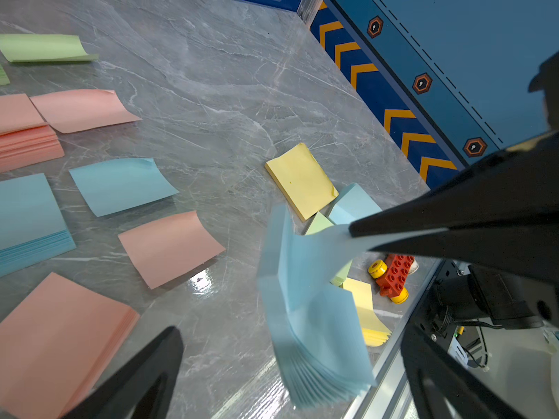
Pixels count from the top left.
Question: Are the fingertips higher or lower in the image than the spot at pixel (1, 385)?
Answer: Higher

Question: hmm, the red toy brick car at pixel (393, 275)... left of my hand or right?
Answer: Right

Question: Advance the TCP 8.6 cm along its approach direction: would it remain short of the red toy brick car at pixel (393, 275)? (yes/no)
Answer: Yes

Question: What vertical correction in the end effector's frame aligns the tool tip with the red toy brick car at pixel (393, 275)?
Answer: 15.9 cm down

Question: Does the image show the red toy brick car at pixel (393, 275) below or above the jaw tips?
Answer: Above

